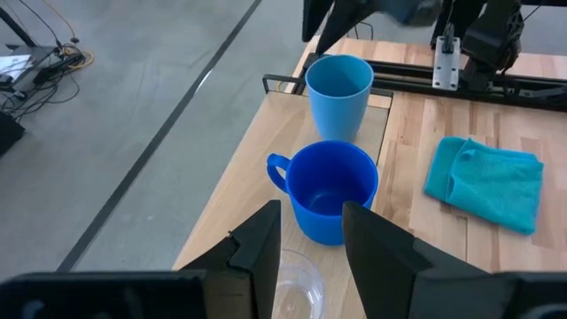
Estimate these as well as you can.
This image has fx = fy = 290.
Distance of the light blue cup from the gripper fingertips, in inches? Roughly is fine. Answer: 12
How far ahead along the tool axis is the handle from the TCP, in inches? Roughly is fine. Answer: 8
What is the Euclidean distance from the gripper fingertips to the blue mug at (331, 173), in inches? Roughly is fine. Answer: 9
